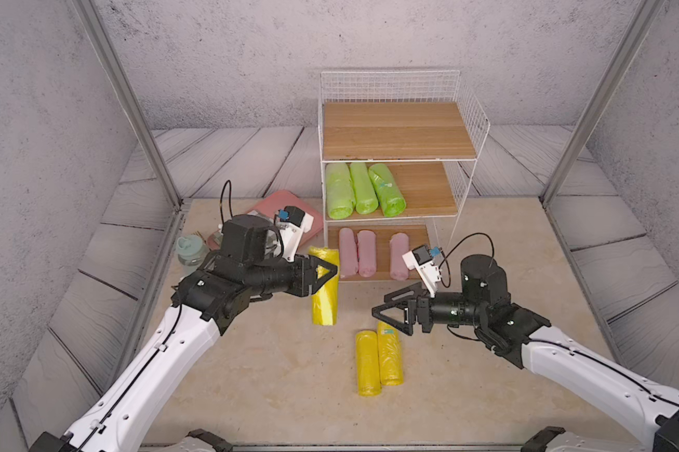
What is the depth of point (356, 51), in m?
0.931
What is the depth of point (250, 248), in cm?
56.7
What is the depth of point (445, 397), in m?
0.853
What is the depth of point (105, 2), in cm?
84.2
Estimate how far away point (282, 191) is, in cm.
124.8
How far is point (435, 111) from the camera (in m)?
0.855
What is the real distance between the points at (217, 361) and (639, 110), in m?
1.124
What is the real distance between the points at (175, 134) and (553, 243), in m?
1.116
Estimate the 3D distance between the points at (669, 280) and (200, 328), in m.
0.917
